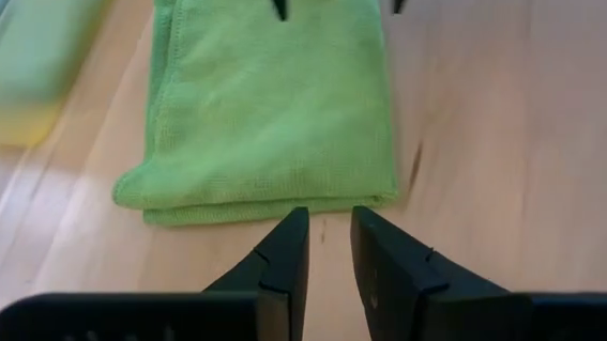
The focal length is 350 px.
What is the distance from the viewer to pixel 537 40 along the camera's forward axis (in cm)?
16.0

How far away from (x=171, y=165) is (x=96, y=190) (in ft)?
0.27

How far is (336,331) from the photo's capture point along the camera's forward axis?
5.80 inches

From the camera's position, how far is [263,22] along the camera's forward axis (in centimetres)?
22.3

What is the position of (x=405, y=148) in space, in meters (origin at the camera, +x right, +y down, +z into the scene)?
(0.048, -0.011, 0.166)

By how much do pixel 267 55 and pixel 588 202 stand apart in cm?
17.3

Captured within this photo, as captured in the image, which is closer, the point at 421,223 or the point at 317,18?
the point at 421,223

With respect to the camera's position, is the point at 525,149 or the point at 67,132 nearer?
the point at 525,149

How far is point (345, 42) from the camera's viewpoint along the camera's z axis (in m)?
0.19

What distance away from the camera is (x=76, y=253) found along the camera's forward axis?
8.91 inches

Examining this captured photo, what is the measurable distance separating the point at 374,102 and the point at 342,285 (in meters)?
0.09

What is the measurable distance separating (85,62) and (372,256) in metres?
0.34

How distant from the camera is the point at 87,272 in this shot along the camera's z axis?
0.22 m

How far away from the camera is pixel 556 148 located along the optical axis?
0.14 m

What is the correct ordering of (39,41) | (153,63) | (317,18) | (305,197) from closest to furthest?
(305,197), (317,18), (153,63), (39,41)

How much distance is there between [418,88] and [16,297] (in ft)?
0.96

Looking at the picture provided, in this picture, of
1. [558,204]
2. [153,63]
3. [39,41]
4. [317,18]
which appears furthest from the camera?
[39,41]

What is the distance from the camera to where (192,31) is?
240mm

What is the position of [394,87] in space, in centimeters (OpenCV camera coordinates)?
(4.7, -4.3, 18.0)

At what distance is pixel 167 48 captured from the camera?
0.24 metres

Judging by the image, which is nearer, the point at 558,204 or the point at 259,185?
the point at 558,204

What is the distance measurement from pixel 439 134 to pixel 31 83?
32.5 cm

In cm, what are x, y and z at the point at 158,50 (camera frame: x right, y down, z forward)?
(-10.4, -8.6, 24.5)
